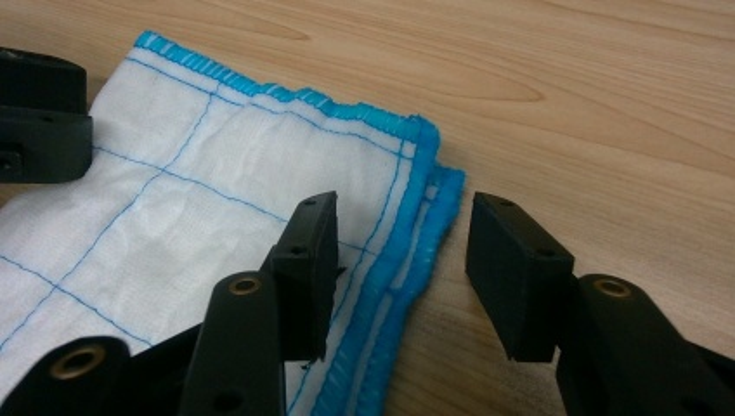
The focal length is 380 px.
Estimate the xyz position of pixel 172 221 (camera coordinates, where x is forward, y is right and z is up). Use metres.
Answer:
(0.118, -0.061, -0.004)

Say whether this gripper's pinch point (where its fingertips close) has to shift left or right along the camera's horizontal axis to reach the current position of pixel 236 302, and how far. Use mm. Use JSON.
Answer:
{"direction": "left", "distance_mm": 30}

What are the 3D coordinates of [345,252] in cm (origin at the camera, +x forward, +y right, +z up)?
(10.1, -0.6, -1.2)

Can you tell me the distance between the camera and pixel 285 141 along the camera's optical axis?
0.122 meters

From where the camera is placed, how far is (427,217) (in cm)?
11.3

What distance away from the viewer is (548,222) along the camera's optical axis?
0.112 meters

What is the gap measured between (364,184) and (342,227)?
0.053ft

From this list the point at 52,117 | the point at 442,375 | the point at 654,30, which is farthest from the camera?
the point at 654,30

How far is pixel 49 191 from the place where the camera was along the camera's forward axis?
0.126m

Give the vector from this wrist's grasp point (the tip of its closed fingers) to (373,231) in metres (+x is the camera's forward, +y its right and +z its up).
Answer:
(-0.007, -0.007, 0.000)

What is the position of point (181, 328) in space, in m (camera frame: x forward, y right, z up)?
(0.091, -0.045, -0.029)

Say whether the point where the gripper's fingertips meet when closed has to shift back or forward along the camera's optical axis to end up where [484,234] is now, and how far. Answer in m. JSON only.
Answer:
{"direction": "back", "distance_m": 0.028}

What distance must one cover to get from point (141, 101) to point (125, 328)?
0.079 metres

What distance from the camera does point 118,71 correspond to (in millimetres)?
134

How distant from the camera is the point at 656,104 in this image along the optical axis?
126 mm

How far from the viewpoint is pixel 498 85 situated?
138 mm

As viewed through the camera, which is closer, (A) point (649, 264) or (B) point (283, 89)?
(A) point (649, 264)

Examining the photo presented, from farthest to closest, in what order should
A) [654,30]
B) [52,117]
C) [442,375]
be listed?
[654,30] → [52,117] → [442,375]

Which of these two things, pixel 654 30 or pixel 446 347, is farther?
pixel 654 30

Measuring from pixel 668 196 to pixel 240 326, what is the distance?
0.124 m

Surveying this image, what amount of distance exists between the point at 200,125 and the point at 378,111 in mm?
62

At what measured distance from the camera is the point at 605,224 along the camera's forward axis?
0.110m

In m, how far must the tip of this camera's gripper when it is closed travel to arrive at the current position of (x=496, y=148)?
0.046

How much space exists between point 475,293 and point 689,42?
125 millimetres

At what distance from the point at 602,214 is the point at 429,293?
57mm

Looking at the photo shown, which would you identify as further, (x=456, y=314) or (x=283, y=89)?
(x=283, y=89)

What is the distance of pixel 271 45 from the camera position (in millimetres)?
162
